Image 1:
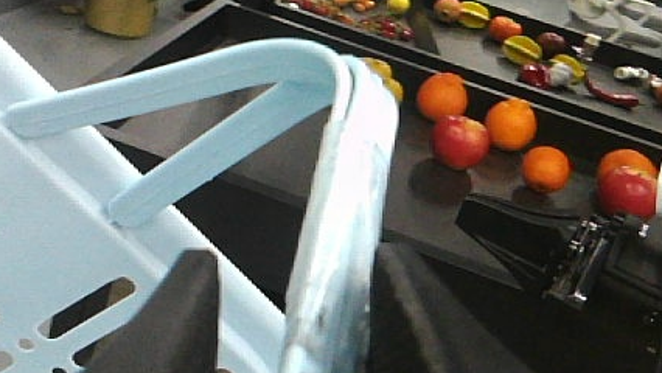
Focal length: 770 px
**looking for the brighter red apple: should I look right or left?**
Right

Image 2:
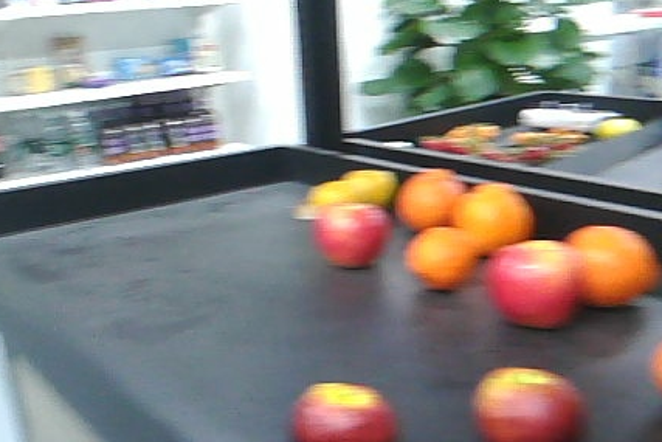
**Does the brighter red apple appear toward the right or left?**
Right

